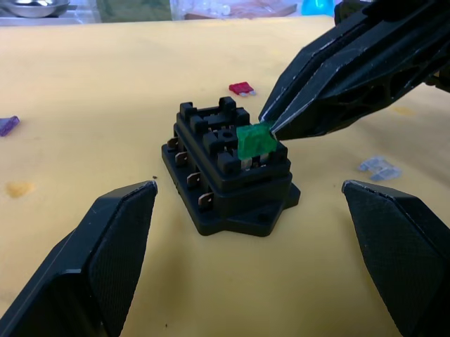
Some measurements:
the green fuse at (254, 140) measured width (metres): 0.015
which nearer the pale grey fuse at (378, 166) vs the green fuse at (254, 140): green fuse
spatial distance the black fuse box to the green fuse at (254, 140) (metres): 0.014
